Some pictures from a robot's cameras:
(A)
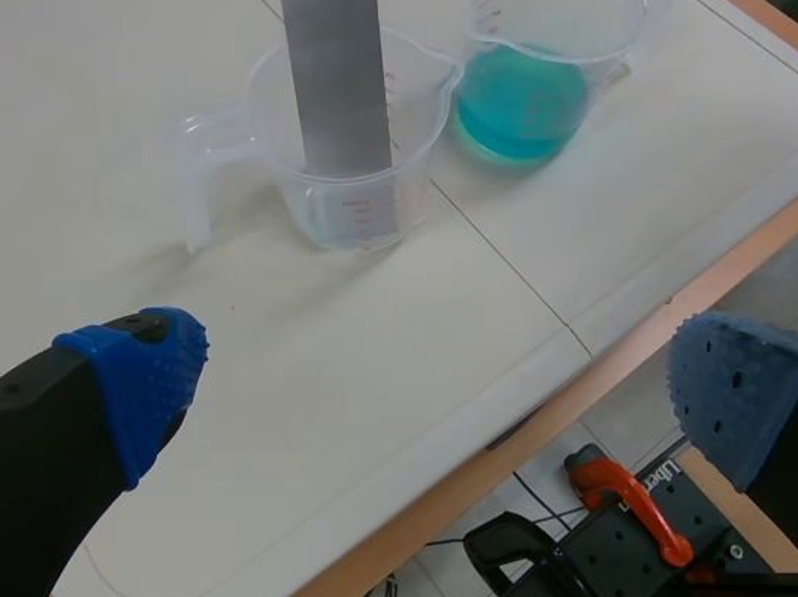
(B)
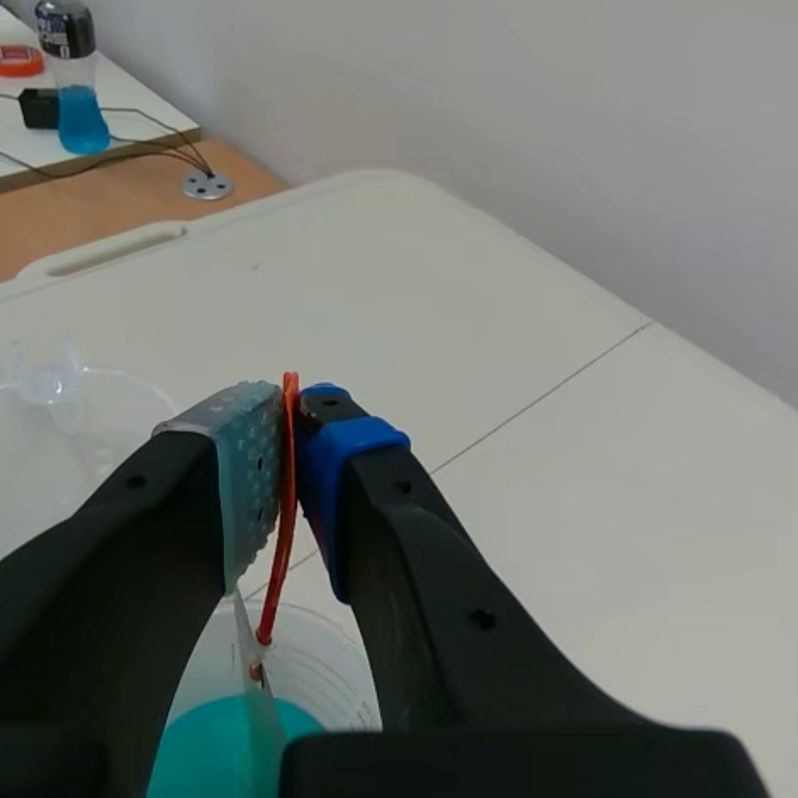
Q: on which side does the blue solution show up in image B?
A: left
